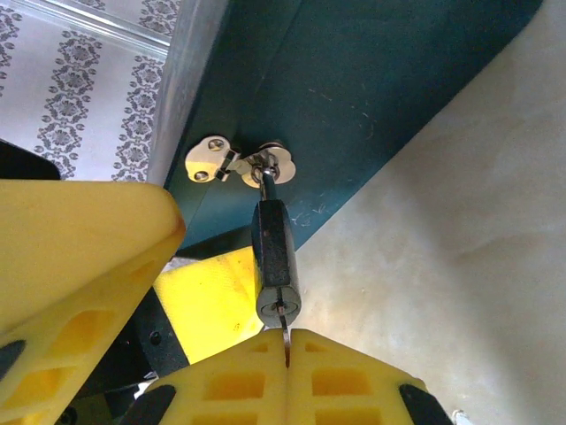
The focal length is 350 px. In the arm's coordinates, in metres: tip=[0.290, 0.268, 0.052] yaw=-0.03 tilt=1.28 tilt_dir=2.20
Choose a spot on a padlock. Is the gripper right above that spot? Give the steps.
Padlock: at (277, 266)
Spot straight below the gripper: (285, 347)
Gap right in the image: about 0.014 m (measured parallel to the ground, though from here the point appears left of the landing spot)
Gap up in the image: about 0.017 m
Image right, in the arm's axes = (cos(yaw), sin(yaw)) = (cos(-0.03), sin(-0.03)) = (1.000, -0.030)
Image up, in the arm's axes = (-sin(yaw), cos(yaw)) = (0.030, 1.000)
Move = gap right * image right + gap up * image up = 0.014 * (1.000, -0.030) + 0.017 * (0.030, 1.000) = (0.015, 0.017) m
New position = tip + move = (0.290, 0.268) + (0.015, 0.017) = (0.305, 0.285) m
Distance to move = sqrt(0.015^2 + 0.017^2) = 0.023 m
Lined up (within 0.02 m)? 0.023 >= 0.02, so no
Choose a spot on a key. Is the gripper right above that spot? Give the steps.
Key: at (286, 347)
Spot straight below the gripper: (285, 347)
Gap right in the image: about 0.015 m
Gap up in the image: about -0.001 m
Image right, in the arm's axes = (cos(yaw), sin(yaw)) = (cos(-0.03), sin(-0.03)) = (1.000, -0.030)
Image up, in the arm's axes = (-sin(yaw), cos(yaw)) = (0.030, 1.000)
Move = gap right * image right + gap up * image up = 0.015 * (1.000, -0.030) + (-0.001) * (0.030, 1.000) = (0.015, -0.001) m
New position = tip + move = (0.290, 0.268) + (0.015, -0.001) = (0.305, 0.267) m
Distance to move = sqrt(0.015^2 + (-0.001)^2) = 0.015 m
Lined up (within 0.02 m)? 0.015 < 0.02, so yes
